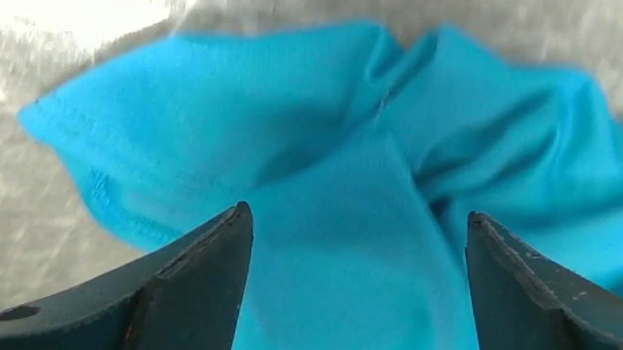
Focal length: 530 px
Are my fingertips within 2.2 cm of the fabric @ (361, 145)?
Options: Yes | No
No
